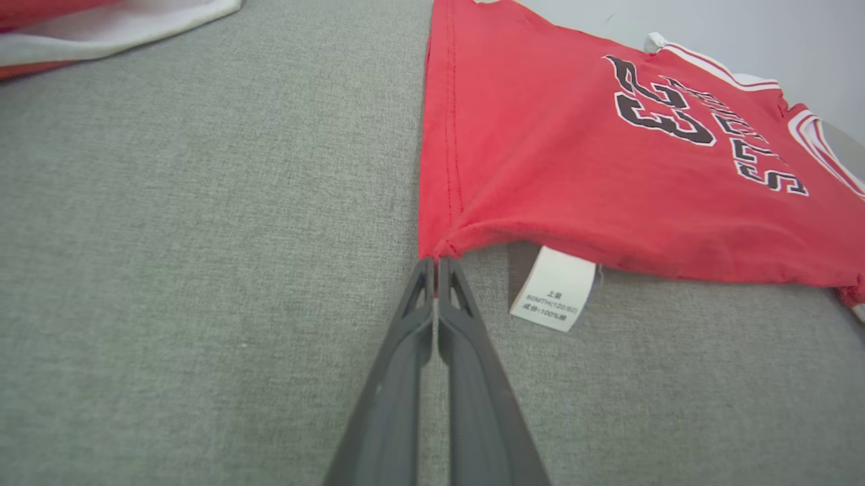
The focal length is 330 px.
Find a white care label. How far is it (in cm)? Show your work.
Location: (555, 287)
Opposite edges: (541, 325), (566, 254)
Span in pixels = √((566 - 541)² + (325 - 254)²) = 75 px
True span ≈ 2.9 cm
Depth = focal length · true span / span in pixels = 330 · 2.9 / 75 = 12.8 cm
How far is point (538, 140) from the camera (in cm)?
16.8
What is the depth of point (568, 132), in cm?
17.9
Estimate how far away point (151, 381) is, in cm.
9.5
